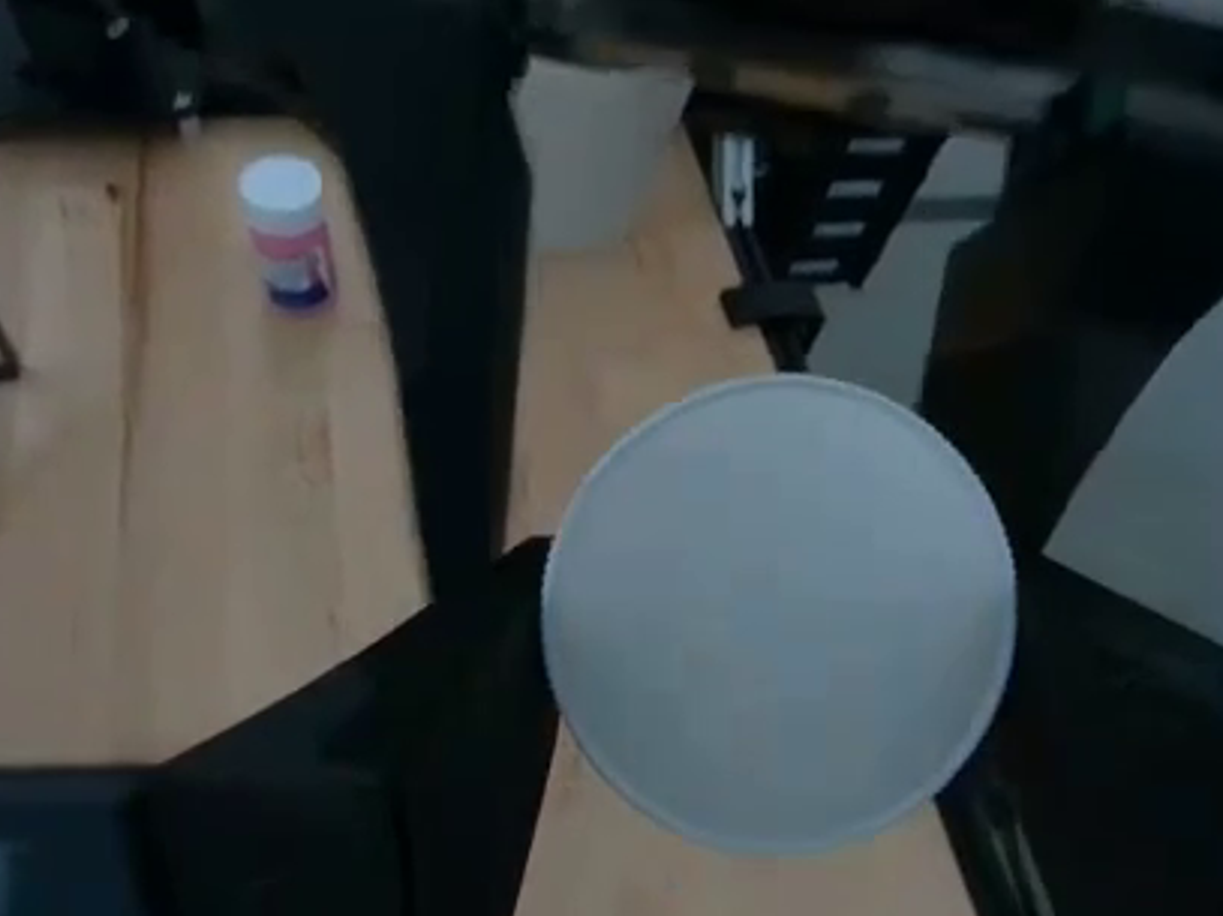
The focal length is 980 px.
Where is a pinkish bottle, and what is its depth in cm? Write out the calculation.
Position in the image: (283, 229)
Edges: (275, 153), (297, 308)
Size in pixels = sqrt((297 - 275)^2 + (308 - 153)^2) = 157 px
Physical size ≈ 8.1 cm
Depth = focal length * physical size / size in pixels = 980 * 8.1 / 157 = 50.6 cm
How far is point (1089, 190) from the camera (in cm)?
10.8
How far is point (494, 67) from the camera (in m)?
0.100
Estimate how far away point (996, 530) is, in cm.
9.7
